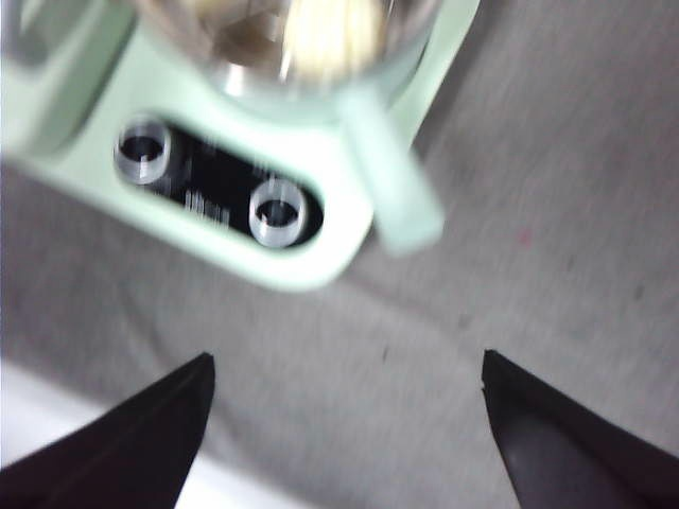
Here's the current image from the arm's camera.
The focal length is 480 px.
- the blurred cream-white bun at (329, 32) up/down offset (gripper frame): Up: 3.4 inches.
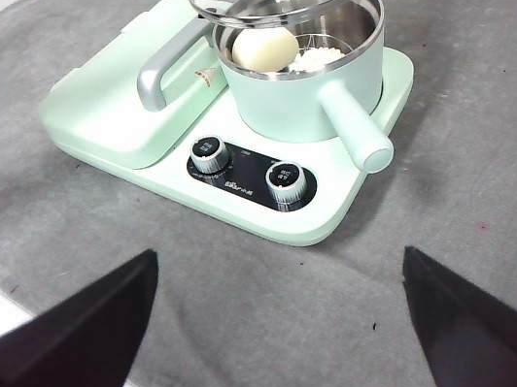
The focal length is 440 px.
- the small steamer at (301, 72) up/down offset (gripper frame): Up: 0.3 inches.
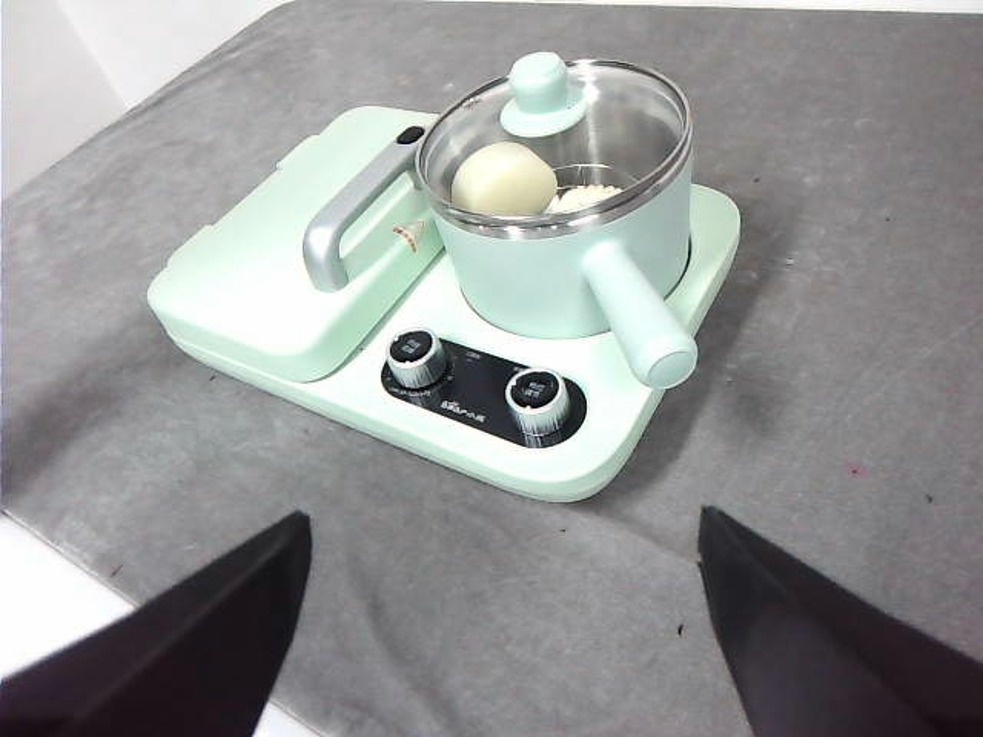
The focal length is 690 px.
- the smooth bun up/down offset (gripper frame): Up: 1.0 inches.
